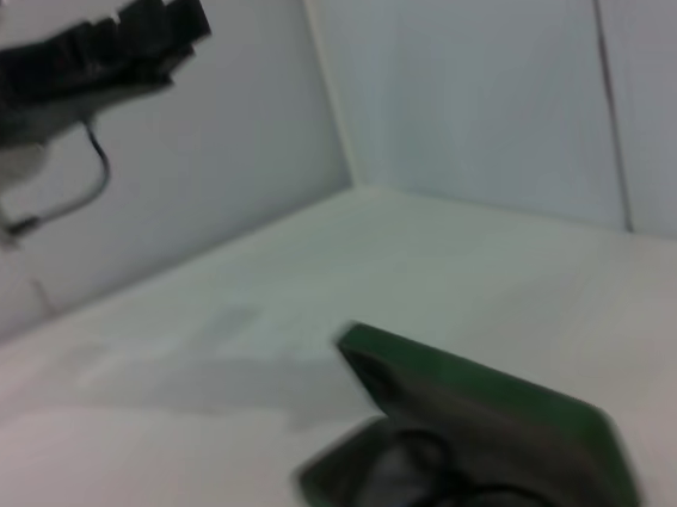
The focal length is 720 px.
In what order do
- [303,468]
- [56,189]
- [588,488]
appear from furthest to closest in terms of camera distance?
[56,189] > [303,468] > [588,488]

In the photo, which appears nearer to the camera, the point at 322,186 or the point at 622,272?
the point at 622,272

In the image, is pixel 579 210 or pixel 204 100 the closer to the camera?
pixel 579 210

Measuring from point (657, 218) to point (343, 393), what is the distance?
0.925 feet

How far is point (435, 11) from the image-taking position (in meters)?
0.704

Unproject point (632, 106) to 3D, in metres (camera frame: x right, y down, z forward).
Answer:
(0.217, -0.109, 0.541)

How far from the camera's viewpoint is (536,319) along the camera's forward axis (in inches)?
19.83

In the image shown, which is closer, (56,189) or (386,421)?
(386,421)

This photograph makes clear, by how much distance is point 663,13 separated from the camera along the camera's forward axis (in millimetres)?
491

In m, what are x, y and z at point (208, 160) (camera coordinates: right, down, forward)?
(-0.151, -0.108, 0.842)

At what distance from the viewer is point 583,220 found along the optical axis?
628mm

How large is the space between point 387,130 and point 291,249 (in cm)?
19.3

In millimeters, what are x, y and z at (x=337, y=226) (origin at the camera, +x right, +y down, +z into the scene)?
(-1, -30, 795)

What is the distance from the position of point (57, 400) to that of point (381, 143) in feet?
1.530

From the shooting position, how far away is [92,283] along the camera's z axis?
791 millimetres

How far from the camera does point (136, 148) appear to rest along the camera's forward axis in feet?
2.620

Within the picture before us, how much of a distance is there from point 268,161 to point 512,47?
13.74 inches

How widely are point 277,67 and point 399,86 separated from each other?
0.168 m

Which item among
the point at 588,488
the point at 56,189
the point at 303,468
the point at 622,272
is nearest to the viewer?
the point at 588,488

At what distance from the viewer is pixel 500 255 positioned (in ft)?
2.008

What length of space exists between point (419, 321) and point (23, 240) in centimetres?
44.3

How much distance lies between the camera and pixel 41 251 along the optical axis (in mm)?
762

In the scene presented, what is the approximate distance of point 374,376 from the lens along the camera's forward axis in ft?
1.254
